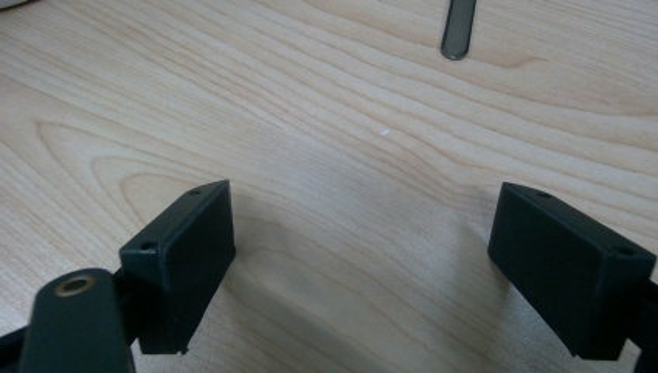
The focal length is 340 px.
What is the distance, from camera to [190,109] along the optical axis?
13.1 cm

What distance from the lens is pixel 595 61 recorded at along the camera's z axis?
0.140m

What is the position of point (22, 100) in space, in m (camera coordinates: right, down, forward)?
(-0.122, -0.034, 0.133)

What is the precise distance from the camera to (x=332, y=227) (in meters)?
0.108

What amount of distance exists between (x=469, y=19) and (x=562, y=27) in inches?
1.66

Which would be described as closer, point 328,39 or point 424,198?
point 424,198

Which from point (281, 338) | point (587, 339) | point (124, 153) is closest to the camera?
point (587, 339)

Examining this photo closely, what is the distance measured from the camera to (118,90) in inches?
5.33

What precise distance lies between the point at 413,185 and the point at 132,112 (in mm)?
110

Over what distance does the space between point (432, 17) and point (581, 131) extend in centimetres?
7.9

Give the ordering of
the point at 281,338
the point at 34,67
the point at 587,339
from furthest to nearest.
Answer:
the point at 34,67 → the point at 281,338 → the point at 587,339

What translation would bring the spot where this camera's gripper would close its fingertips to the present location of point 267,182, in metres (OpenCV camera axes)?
(-0.030, -0.008, 0.003)

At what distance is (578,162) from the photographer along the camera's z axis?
11.8 cm

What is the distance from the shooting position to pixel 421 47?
0.145 m

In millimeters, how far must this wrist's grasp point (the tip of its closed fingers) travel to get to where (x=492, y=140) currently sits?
57

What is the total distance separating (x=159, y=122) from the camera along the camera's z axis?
128 millimetres

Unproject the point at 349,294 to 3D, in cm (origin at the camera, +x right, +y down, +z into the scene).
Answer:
(0.6, 3.2, 9.9)

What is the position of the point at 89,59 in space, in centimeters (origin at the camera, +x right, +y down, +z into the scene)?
(-10.3, -5.4, 14.4)

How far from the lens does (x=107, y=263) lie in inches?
4.05

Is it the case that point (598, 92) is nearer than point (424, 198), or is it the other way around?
point (424, 198)

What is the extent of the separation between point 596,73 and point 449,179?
0.084 m

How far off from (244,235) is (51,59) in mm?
121

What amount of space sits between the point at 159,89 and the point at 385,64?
93mm

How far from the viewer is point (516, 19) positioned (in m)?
0.153

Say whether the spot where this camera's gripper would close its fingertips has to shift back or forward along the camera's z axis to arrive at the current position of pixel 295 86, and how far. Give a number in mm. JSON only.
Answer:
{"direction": "forward", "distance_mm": 23}

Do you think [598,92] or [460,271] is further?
[598,92]

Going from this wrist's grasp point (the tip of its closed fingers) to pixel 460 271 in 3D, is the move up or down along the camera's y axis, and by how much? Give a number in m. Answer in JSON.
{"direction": "down", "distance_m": 0.019}
